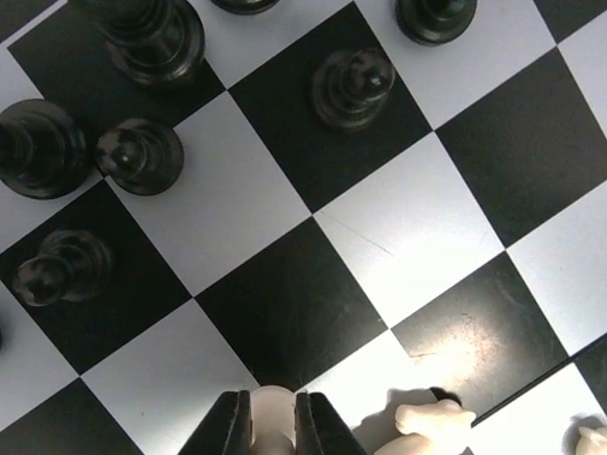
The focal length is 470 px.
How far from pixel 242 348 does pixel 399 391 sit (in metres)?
0.038

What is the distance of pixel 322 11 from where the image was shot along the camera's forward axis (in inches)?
3.85

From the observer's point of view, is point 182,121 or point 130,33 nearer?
point 130,33

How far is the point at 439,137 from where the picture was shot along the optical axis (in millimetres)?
104

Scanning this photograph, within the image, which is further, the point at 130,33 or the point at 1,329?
the point at 1,329

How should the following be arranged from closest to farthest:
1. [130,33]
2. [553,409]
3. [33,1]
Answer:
[130,33], [33,1], [553,409]

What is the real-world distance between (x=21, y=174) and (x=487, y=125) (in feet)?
0.306

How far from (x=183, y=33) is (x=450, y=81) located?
0.056 m

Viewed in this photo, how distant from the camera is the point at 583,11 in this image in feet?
0.343

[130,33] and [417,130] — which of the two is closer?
[130,33]

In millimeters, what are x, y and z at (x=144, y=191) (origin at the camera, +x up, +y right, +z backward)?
(7, -32, -92)

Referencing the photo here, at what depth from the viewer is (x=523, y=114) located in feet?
0.346

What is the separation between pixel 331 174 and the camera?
0.334 feet

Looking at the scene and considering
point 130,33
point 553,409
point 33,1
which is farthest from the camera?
point 553,409

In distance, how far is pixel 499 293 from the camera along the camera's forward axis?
0.359 feet

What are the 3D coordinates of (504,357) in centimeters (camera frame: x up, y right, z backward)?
(-3.0, 4.7, -11.1)

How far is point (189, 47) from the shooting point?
0.088 metres

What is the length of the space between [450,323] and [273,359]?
0.041 m

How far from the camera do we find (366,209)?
103 mm

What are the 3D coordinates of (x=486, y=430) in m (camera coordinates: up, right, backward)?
(-0.049, 0.044, -0.113)

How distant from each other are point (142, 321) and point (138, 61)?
5.3cm

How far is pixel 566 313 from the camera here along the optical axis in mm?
112
